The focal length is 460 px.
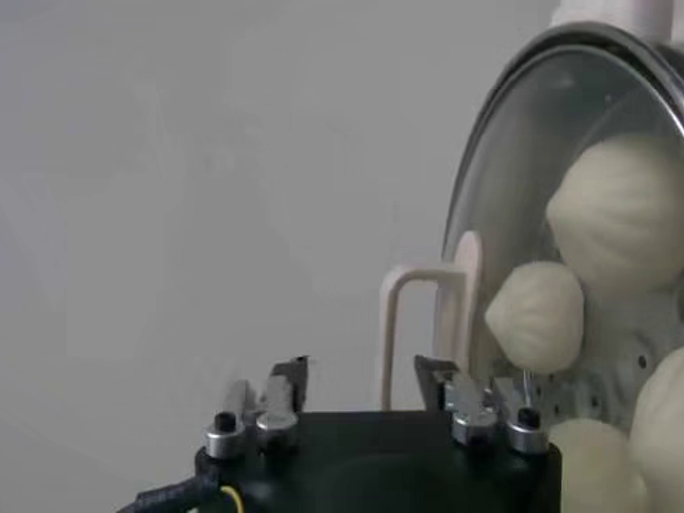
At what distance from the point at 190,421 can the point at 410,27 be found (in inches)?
20.54

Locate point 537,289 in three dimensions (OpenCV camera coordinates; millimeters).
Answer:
(125, 21, 294)

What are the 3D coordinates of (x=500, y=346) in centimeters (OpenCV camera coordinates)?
(10.8, 6.1, 31.2)

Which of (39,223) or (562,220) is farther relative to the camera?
(39,223)

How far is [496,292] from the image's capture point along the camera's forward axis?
0.330 metres

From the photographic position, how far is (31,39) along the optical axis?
1.646 ft

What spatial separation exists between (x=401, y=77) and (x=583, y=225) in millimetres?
357

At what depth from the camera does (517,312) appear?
0.296 meters

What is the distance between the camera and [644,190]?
20.2 cm

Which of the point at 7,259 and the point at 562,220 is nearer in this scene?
the point at 562,220

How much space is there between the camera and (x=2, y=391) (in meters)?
0.526

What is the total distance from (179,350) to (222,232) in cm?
14.8

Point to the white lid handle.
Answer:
(424, 335)

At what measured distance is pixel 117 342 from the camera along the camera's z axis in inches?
20.80

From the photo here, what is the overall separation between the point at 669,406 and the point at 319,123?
1.432ft

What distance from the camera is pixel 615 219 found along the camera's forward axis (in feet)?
0.683

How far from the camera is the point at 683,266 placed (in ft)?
0.685

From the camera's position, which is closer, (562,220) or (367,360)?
(562,220)
